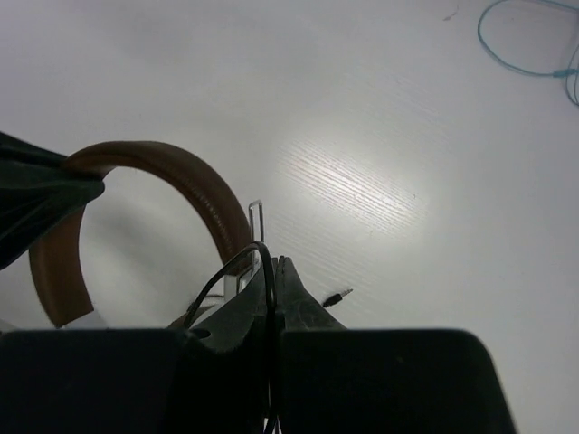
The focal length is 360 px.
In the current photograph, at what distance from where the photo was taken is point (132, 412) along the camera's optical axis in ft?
0.095

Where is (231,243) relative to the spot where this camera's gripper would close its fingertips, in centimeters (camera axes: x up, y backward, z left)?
(0.7, -3.2, 2.5)

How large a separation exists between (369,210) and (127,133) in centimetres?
25.7

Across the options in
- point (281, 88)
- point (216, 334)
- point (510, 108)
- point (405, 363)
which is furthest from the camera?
point (510, 108)

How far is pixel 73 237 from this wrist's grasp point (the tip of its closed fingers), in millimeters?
157

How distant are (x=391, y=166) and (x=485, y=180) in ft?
0.370

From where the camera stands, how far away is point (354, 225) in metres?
0.376

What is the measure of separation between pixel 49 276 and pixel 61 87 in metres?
0.219

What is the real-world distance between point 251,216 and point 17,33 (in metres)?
0.284

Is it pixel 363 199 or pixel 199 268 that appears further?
pixel 363 199

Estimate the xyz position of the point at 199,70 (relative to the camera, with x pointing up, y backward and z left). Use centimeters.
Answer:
(15.3, -36.3, 9.4)

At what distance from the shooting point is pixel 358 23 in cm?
39.1

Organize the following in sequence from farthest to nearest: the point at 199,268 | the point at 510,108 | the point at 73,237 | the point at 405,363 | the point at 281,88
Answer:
1. the point at 510,108
2. the point at 281,88
3. the point at 199,268
4. the point at 73,237
5. the point at 405,363

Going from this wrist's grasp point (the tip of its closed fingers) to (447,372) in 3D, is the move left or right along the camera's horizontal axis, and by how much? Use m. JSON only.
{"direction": "right", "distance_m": 0.019}

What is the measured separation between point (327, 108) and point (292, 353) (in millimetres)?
373

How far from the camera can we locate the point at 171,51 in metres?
0.359

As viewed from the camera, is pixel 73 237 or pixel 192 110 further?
pixel 192 110

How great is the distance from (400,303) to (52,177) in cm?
32.8

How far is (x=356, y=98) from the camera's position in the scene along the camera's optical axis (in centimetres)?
38.6

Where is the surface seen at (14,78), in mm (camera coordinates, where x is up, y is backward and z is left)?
(135, -336, 264)

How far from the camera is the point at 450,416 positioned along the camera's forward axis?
0.094 ft

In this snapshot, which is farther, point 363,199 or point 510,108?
point 510,108

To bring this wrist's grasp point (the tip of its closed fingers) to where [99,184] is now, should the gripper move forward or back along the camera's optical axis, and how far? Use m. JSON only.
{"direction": "forward", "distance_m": 0.068}

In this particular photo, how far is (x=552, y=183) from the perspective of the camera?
41.3 centimetres

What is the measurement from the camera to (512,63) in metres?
0.415

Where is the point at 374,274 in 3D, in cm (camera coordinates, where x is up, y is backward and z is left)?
(-5.8, -37.6, -8.8)

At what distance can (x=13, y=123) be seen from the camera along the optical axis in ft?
1.097
